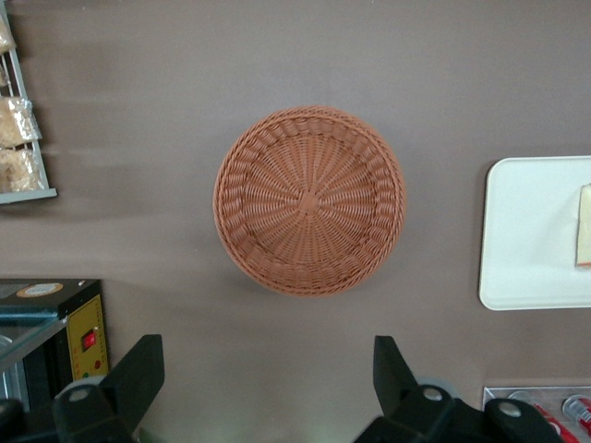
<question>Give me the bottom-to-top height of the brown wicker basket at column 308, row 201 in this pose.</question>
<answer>About 59 mm.</answer>
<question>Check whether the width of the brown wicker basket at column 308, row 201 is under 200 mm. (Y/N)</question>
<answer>N.</answer>
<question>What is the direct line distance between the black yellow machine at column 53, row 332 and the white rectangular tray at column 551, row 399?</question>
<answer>About 852 mm.</answer>
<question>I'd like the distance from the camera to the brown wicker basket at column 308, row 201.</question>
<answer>About 587 mm.</answer>
